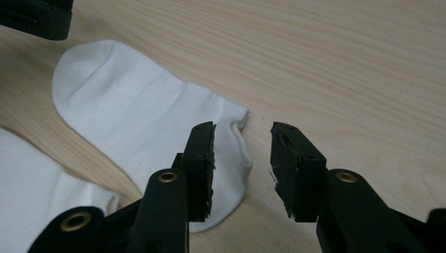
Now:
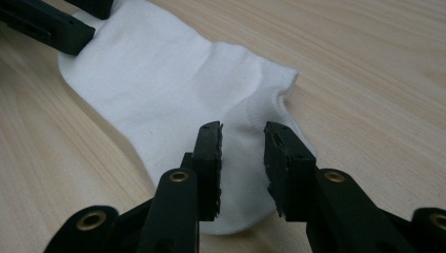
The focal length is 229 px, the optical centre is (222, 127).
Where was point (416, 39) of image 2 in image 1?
[280, 96]
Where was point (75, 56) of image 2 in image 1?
moved
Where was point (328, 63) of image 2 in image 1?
hidden
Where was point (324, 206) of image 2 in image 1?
on the gripper
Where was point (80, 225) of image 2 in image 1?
on the gripper
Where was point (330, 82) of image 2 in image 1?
hidden
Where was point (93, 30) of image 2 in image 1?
moved
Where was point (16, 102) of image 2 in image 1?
out of view
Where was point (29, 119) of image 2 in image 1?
out of view
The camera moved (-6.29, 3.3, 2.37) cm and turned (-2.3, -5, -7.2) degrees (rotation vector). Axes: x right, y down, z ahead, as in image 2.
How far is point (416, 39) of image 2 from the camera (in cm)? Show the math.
In image 1: (280, 96)
Lens distortion: small
With the camera's turn undone = (280, 96) rotated by (2.3, 5, 7.2) degrees = (306, 95)
Shift in x = 306 − 416 = -110 px
Pixels from centre = 306 − 222 = 84 px
Depth = (focal length × move right − pixels from centre × move ahead) / shift = (229 × (-6.29) − 84 × 2.37) / (-110) = (-1440.41 − 199.08) / (-110) = -1639.49 / (-110) = 14.9 cm
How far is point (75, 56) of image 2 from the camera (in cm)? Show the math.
In image 1: it moved, so can't triangulate
Depth ≈ 15.1 cm
